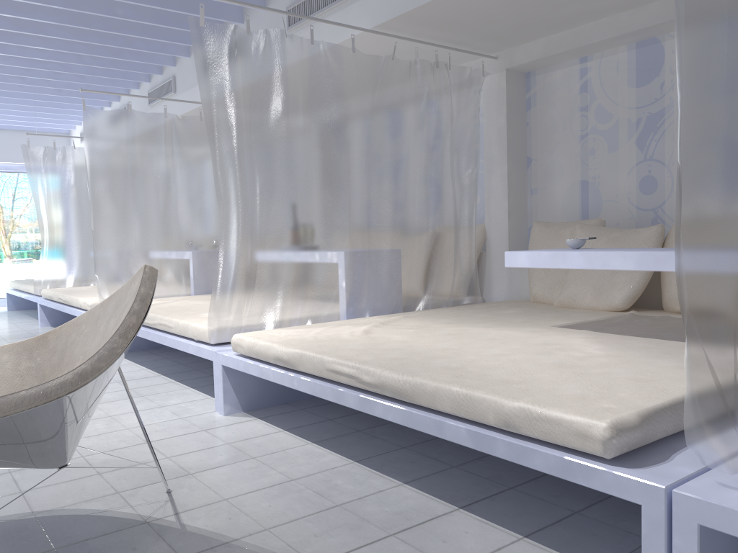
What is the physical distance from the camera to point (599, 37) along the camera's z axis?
3.58 meters

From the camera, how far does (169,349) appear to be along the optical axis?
4957mm

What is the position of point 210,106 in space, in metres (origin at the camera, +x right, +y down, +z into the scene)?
(-0.76, -0.81, 3.04)

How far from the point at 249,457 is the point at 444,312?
1.42 m

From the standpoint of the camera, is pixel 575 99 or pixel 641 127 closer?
pixel 641 127

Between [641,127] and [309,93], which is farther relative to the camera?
[641,127]

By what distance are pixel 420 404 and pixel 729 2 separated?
128 cm

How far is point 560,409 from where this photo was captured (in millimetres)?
1537

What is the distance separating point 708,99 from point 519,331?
1488 millimetres

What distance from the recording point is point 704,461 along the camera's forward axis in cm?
131

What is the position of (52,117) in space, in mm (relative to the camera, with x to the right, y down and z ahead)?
(-4038, -2040, 8167)

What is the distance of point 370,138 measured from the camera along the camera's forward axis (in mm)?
3622

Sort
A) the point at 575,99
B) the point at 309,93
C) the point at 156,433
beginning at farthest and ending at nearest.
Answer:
the point at 575,99 → the point at 309,93 → the point at 156,433

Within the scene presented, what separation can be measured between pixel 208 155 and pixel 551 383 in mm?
4193

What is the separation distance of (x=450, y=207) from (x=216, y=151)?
4.93ft

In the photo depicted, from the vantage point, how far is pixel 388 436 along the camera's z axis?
2640 mm

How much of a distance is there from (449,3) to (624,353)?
2.03m

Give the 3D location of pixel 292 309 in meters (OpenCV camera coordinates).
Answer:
(-0.39, 0.17, 3.27)

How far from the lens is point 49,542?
70.2 inches

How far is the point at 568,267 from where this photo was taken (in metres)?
2.40

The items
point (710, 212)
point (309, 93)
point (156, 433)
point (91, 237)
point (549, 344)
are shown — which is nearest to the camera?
point (710, 212)

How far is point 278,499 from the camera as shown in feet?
6.68

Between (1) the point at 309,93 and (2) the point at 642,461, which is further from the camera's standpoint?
(1) the point at 309,93
